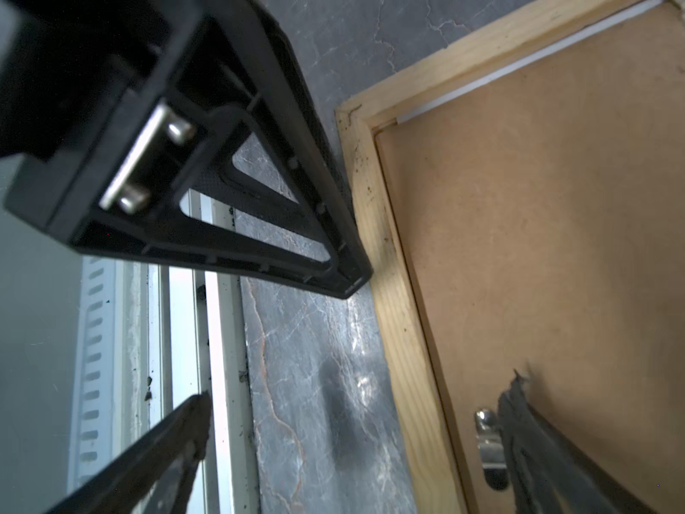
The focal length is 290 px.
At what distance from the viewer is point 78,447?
7.76 inches

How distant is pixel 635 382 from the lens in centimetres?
8.6

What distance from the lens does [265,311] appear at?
16.1 cm

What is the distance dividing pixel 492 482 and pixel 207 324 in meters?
0.159

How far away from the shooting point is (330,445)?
13.4 centimetres

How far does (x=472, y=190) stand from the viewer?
0.376 feet

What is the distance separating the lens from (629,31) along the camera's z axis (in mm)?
100

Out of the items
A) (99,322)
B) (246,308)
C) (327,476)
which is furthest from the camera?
(99,322)

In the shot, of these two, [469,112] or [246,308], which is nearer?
[469,112]

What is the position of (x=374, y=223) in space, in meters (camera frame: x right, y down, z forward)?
(0.014, -0.013, 0.120)

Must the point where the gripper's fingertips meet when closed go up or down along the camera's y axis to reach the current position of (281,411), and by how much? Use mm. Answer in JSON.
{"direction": "down", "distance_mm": 24}

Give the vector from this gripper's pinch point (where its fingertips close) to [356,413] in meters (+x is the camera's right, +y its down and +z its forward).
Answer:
(0.005, 0.018, 0.036)

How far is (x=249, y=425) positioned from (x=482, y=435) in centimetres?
11.4

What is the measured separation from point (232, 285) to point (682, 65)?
0.212 meters

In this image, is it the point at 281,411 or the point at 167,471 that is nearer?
the point at 167,471

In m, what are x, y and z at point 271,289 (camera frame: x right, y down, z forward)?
(-0.038, 0.016, 0.161)

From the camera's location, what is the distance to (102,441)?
0.189 meters

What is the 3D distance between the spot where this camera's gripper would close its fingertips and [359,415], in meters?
0.040

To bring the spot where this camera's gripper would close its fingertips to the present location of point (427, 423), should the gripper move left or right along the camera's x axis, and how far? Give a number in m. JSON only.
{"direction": "right", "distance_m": 0.027}

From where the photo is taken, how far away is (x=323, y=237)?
9.1 cm

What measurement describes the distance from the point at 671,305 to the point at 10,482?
1.271ft

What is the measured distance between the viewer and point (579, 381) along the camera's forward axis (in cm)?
9.2

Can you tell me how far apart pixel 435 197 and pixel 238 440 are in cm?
15.0

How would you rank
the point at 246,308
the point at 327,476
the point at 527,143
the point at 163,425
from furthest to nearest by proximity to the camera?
the point at 246,308
the point at 327,476
the point at 527,143
the point at 163,425

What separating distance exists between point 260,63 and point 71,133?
0.138 ft

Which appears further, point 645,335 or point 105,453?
point 105,453

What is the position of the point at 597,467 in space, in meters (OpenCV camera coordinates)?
(0.058, 0.045, 0.066)
